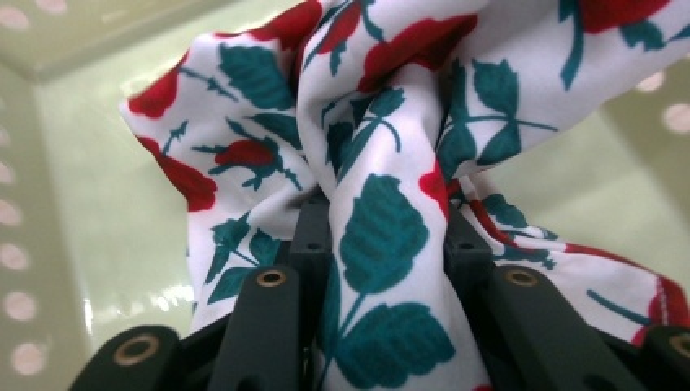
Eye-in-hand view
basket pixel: x=104, y=220
